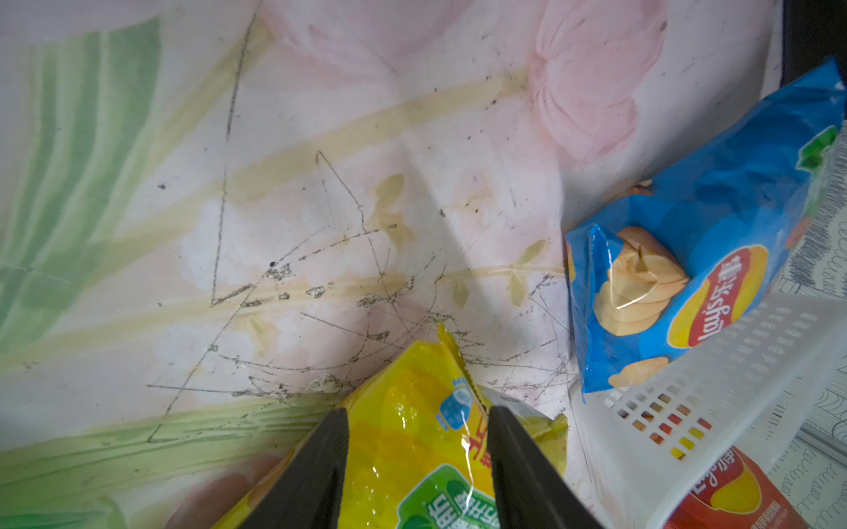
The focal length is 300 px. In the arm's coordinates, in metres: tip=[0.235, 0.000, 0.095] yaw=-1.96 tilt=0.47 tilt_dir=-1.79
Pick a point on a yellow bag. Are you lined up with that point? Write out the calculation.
Yellow bag: pixel (419, 458)
Where the gripper would land: (352, 302)
Gap right in the image ≈ 0.004 m
Gap up in the image ≈ -0.024 m
Image right, in the arm's axes = (cos(yaw), sin(yaw)) = (cos(-1.96), sin(-1.96)) = (-0.379, -0.925)
Image up, in the arm's axes = (-sin(yaw), cos(yaw)) = (0.925, -0.379)
Move = gap right × image right + gap up × image up = 0.004 × (-0.379, -0.925) + (-0.024) × (0.925, -0.379) = (-0.024, 0.005) m
New position = tip + move = (0.235, 0.000) + (-0.024, 0.005) = (0.211, 0.005) m
Length of the move = √((-0.024)² + 0.005²) = 0.025 m
Lined up (within 0.02 m)? 0.025 ≥ 0.02, so no
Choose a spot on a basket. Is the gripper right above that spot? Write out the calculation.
Basket: pixel (657, 430)
Where the gripper would land: (352, 302)
Gap right in the image ≈ 0.203 m
Gap up in the image ≈ -0.118 m
Image right, in the arm's axes = (cos(yaw), sin(yaw)) = (cos(-1.96), sin(-1.96)) = (-0.379, -0.925)
Image up, in the arm's axes = (-sin(yaw), cos(yaw)) = (0.925, -0.379)
Move = gap right × image right + gap up × image up = 0.203 × (-0.379, -0.925) + (-0.118) × (0.925, -0.379) = (-0.186, -0.143) m
New position = tip + move = (0.235, 0.000) + (-0.186, -0.143) = (0.049, -0.143) m
Length of the move = √((-0.186)² + (-0.143)²) = 0.235 m
Lined up (within 0.02 m)? 0.235 ≥ 0.02, so no
